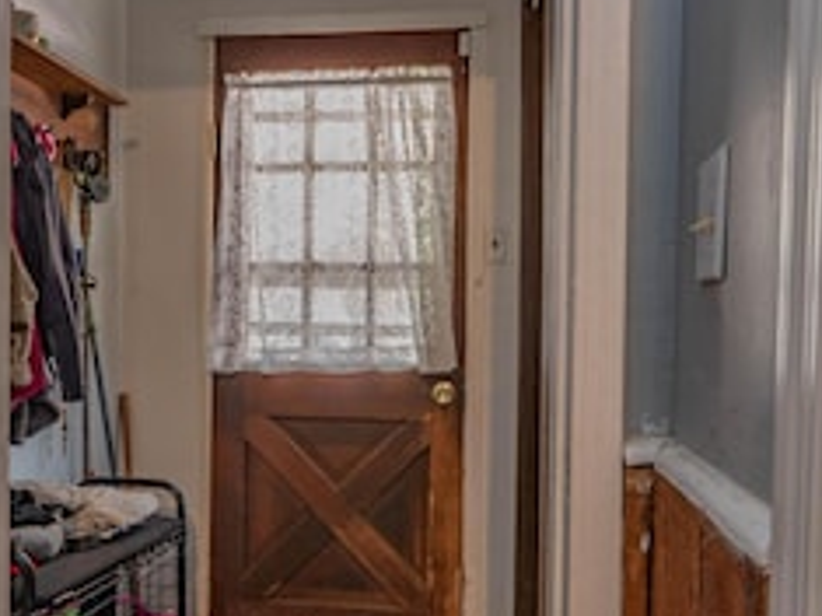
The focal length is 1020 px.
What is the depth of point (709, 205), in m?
1.021
